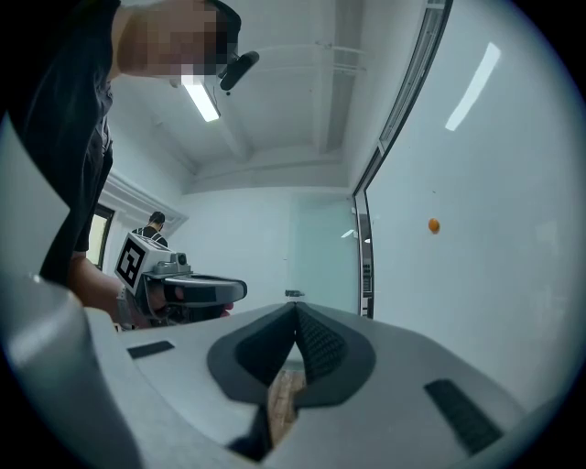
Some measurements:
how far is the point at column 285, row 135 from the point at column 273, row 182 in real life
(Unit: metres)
Roughly 0.91 meters.

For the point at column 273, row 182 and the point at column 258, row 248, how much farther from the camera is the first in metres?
Roughly 0.36 meters farther from the camera.

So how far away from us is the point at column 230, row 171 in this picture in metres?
Depth: 2.38 meters.

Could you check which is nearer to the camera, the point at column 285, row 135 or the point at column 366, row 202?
The point at column 366, row 202 is closer.

